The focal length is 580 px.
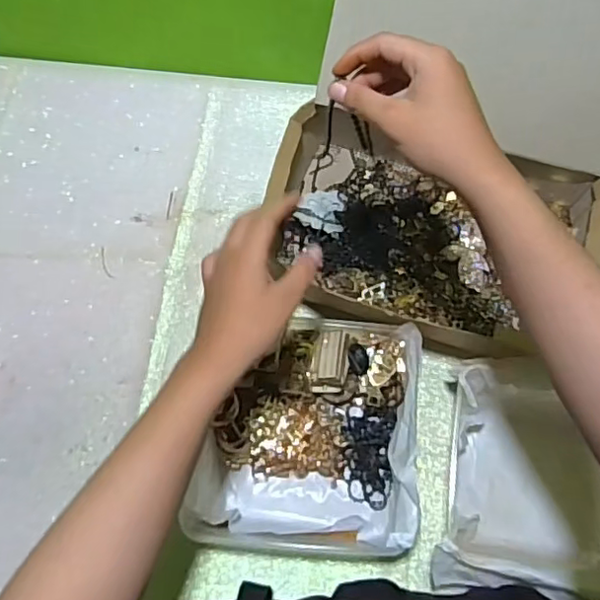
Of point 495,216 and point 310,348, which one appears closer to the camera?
point 495,216

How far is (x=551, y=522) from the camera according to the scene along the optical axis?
1.835 feet

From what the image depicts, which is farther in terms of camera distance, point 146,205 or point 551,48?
point 146,205

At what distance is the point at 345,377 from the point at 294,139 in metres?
0.250

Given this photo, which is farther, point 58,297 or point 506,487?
point 58,297

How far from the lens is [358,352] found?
0.573 meters

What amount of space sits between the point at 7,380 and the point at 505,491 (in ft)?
1.673

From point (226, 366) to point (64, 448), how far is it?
0.950 ft

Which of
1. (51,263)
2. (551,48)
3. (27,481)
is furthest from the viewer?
(51,263)

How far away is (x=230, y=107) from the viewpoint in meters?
0.737

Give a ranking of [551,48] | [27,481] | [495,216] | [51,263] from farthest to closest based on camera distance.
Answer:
[51,263] → [27,481] → [551,48] → [495,216]

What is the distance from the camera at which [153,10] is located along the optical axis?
658 millimetres

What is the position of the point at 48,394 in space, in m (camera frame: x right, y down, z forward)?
(-0.250, 0.088, 0.637)

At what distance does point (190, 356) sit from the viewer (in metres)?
0.420

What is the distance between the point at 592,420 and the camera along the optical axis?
0.335 m

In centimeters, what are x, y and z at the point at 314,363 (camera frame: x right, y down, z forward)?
(1.6, 5.6, 57.3)

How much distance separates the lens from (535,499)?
0.570m

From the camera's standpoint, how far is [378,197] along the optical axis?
2.177 feet

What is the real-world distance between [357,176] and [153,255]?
0.838ft

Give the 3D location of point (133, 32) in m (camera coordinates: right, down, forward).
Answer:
(-0.207, -0.338, 0.703)

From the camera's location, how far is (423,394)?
0.621 meters

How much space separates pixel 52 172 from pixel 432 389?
0.519 metres

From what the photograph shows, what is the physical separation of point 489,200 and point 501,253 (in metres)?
0.032
